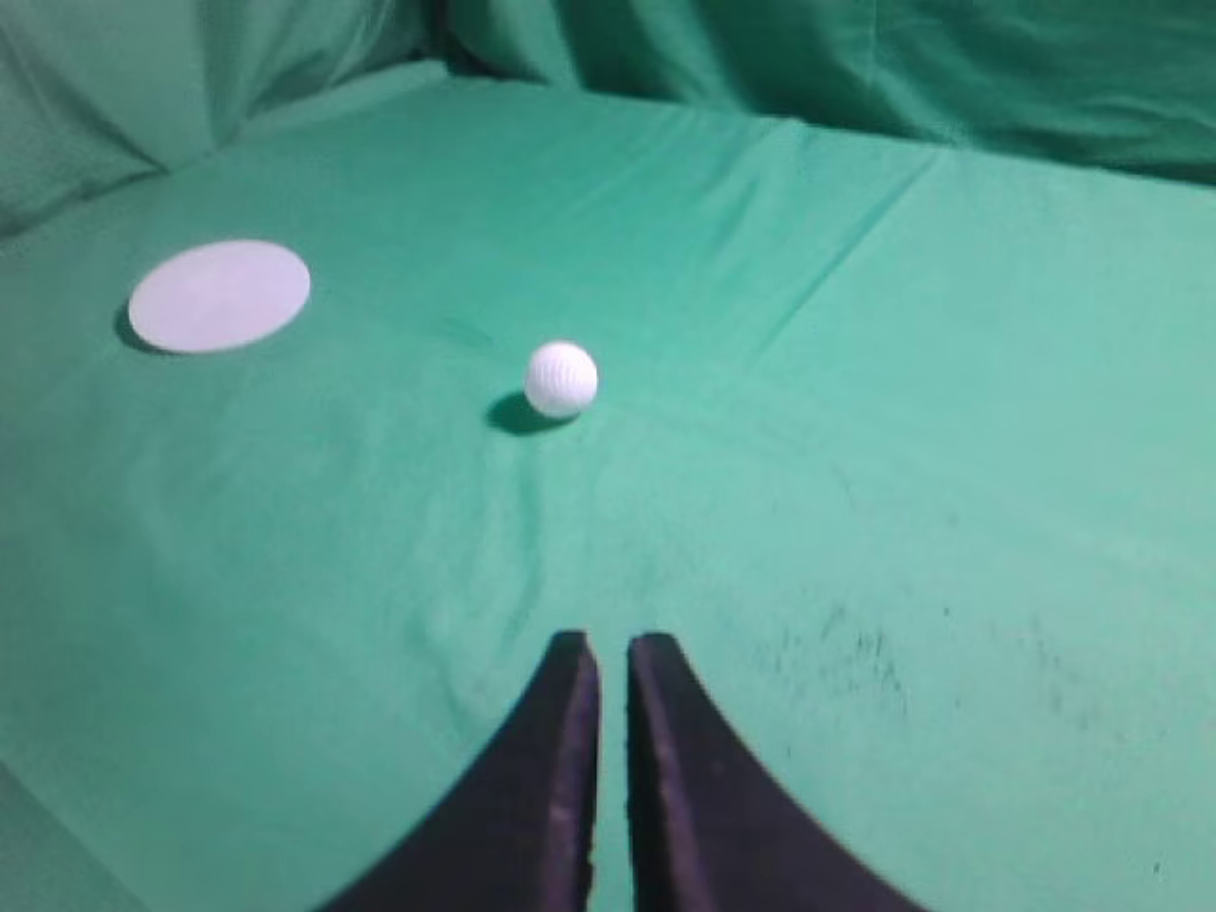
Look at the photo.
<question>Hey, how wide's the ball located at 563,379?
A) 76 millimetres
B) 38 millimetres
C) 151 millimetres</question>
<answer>B</answer>
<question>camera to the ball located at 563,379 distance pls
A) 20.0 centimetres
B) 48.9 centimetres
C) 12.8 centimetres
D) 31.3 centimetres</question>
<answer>B</answer>
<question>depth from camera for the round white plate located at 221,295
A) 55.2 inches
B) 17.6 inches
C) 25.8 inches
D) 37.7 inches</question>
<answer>C</answer>
